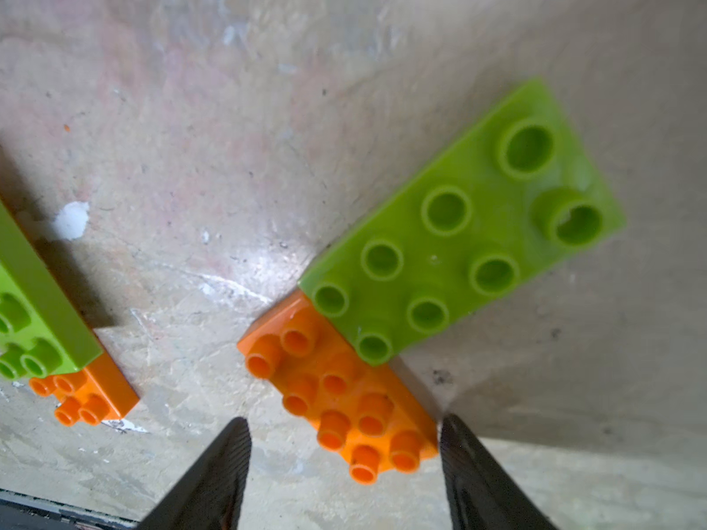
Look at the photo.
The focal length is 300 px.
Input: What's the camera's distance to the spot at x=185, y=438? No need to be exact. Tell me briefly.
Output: That's 14 centimeters.
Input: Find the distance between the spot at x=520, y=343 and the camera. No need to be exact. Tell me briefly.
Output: I'd estimate 8 centimeters.
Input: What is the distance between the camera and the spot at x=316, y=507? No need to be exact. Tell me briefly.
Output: The spot at x=316, y=507 sits about 14 centimeters away.
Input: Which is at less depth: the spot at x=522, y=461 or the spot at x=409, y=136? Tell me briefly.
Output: I'd say the spot at x=409, y=136.
